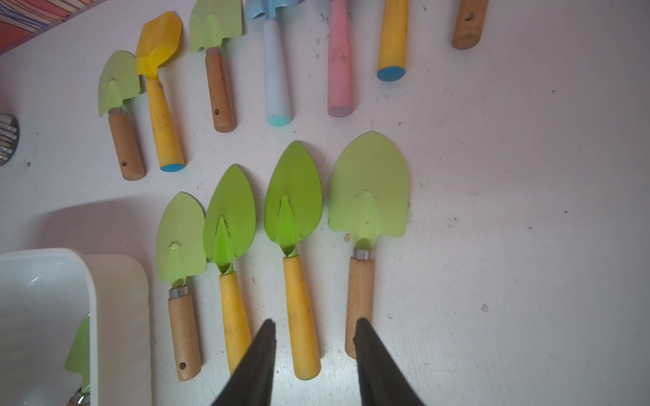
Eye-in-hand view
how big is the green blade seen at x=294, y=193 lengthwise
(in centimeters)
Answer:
11.3 centimetres
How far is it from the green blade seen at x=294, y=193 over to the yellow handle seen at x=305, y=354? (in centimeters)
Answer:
13.7 centimetres
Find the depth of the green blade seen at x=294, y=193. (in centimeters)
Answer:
22.0 centimetres
